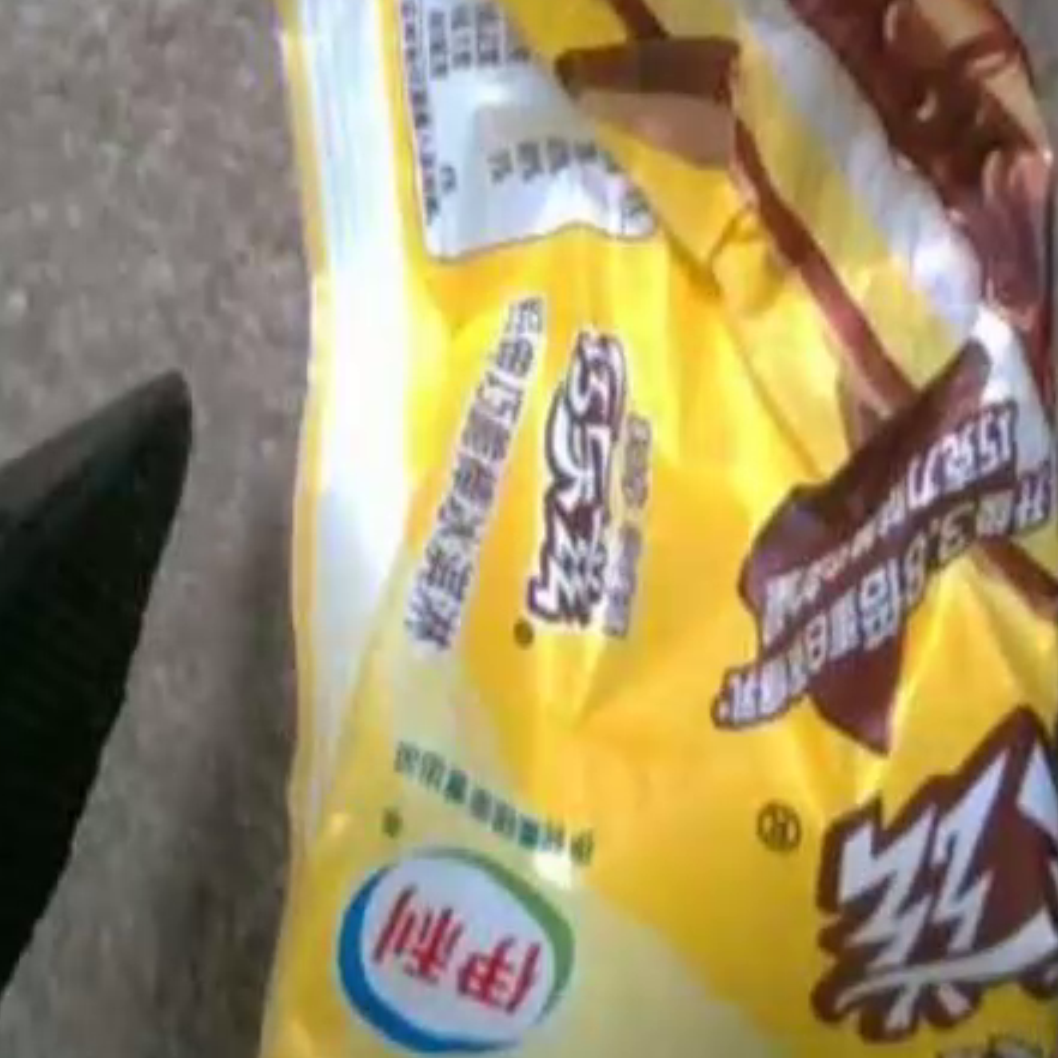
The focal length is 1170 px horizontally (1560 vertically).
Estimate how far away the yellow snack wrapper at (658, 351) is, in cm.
12.7
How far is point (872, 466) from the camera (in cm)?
11.6
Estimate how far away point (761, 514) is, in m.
0.12
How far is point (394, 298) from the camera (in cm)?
13.3
